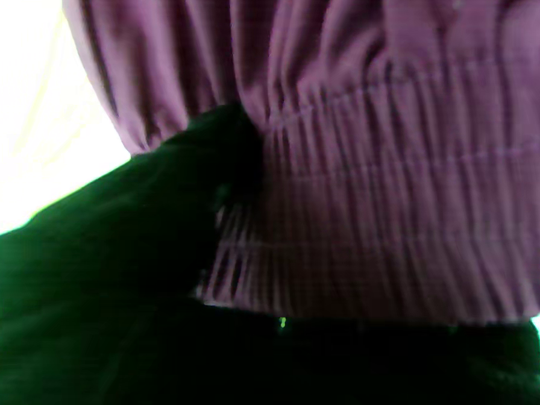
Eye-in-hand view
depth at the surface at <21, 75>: 589 mm.
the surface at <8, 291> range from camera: 58 mm.
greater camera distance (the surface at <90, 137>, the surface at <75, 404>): The surface at <90, 137>.
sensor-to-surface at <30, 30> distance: 587 mm.
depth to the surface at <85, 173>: 606 mm.
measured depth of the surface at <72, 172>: 602 mm.
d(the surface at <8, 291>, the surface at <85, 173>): 612 mm.
